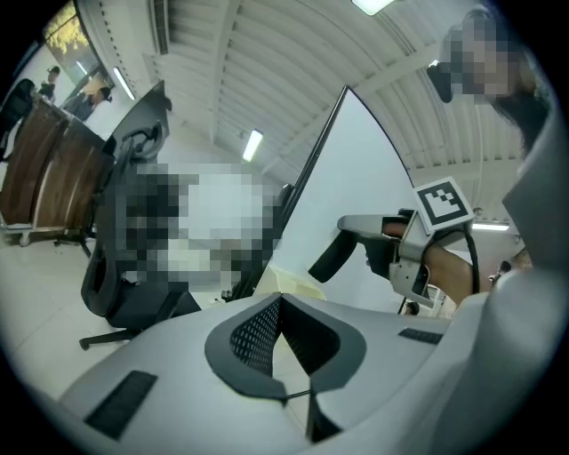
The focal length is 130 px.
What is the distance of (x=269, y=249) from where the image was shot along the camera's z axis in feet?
1.235

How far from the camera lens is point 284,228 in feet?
1.278

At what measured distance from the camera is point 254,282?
14.18 inches

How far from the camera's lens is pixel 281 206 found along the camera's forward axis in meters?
0.401

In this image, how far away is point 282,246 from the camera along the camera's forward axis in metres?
0.388

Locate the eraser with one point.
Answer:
(334, 259)

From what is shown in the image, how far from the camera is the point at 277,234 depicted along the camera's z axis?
38.4cm

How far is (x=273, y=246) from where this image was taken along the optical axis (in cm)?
37.9
